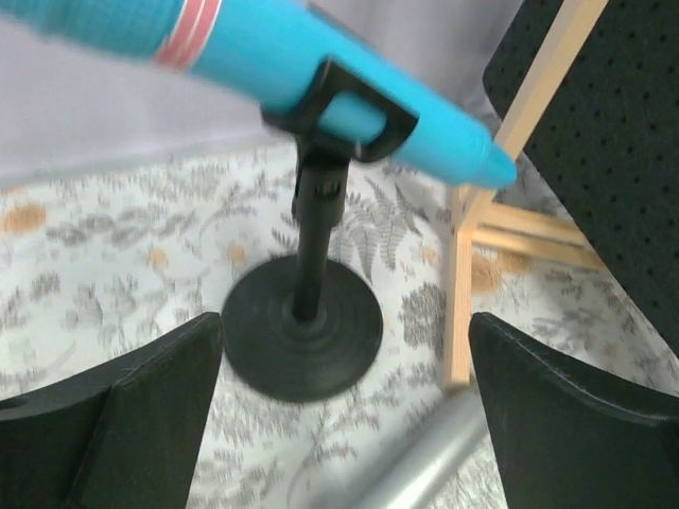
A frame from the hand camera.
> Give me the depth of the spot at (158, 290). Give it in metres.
0.330
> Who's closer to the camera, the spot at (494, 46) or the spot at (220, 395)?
spot at (220, 395)
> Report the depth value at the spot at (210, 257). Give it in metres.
0.350
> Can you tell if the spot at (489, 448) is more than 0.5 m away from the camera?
No
